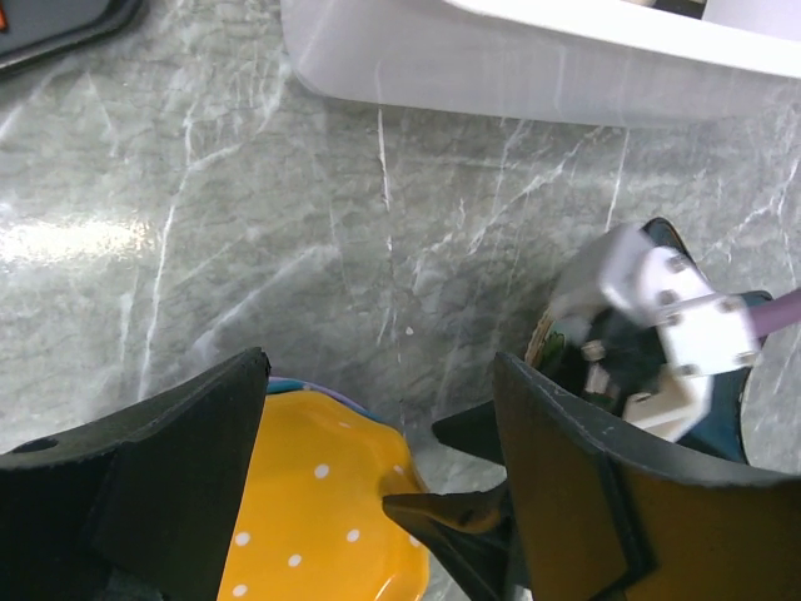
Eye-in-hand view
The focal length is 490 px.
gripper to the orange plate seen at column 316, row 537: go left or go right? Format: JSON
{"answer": "left"}
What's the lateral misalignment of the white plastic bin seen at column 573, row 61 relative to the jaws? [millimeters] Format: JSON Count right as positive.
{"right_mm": 75}
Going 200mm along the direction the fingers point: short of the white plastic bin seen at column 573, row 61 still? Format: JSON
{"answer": false}
